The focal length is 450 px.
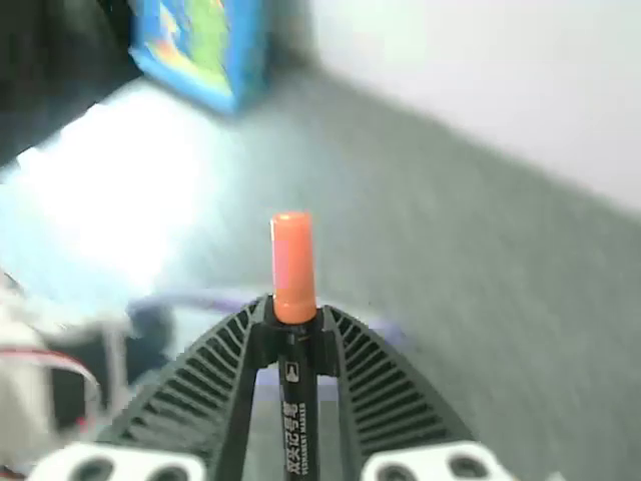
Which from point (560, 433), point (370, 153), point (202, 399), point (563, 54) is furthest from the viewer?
point (370, 153)

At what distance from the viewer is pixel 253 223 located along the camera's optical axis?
500 mm

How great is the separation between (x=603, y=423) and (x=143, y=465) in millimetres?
379

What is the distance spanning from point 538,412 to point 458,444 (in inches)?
12.87

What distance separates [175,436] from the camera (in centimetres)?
8.1

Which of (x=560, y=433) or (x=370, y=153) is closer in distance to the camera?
(x=560, y=433)

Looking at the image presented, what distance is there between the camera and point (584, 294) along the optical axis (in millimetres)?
414

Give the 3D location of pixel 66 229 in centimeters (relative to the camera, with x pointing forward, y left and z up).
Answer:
(52.0, 30.2, 1.3)

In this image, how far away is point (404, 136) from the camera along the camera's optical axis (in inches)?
22.01

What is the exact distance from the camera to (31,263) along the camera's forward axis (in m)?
0.49

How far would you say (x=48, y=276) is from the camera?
482mm

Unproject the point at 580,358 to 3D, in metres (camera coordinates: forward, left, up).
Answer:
(0.379, -0.209, -0.098)

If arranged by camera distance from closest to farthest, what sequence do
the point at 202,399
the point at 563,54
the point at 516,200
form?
the point at 202,399 → the point at 563,54 → the point at 516,200

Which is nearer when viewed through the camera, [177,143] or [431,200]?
[431,200]

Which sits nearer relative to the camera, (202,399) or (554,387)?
(202,399)

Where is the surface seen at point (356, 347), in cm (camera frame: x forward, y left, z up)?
(11.1, -0.6, -2.6)

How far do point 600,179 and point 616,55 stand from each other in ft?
0.43

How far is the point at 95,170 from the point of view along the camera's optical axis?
576 mm

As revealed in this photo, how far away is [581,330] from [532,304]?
0.144 ft

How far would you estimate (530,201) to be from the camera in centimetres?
48.3

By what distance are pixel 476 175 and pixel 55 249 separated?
47.7 centimetres

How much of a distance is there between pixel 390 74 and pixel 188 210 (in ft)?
0.99

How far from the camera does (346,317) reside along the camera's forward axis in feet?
0.40
